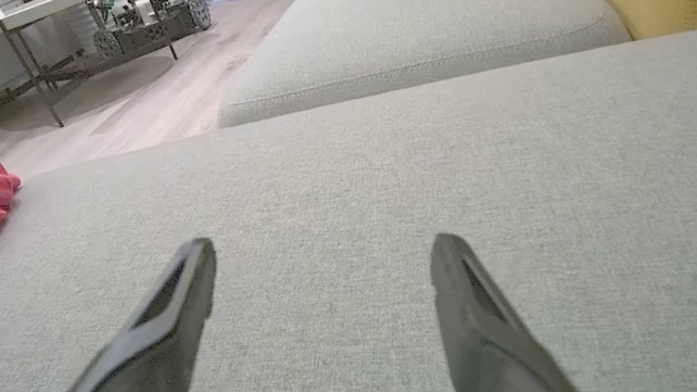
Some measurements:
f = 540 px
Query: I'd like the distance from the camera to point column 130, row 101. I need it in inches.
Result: 89.2in
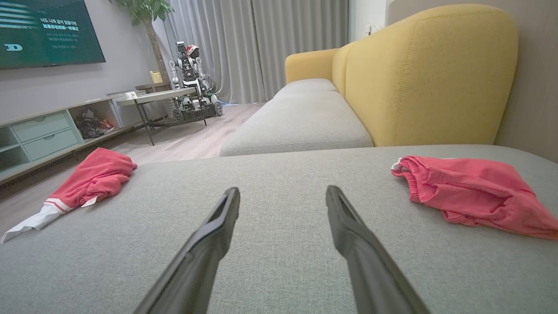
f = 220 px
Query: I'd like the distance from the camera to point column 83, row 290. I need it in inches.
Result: 10.3in
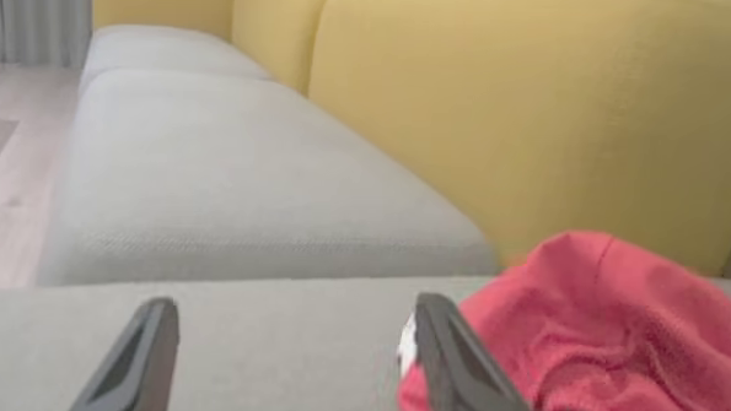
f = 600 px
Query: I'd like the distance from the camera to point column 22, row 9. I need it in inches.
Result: 130.2in
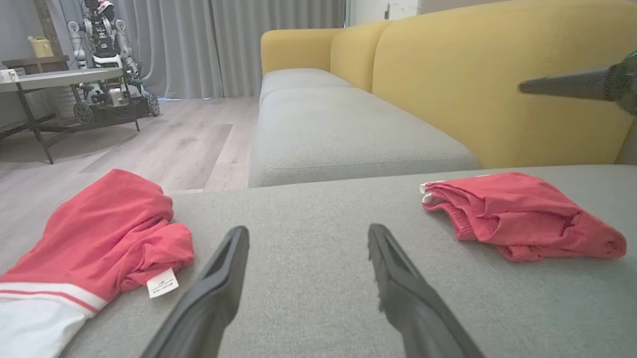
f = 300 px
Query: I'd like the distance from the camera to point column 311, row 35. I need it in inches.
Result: 110.4in
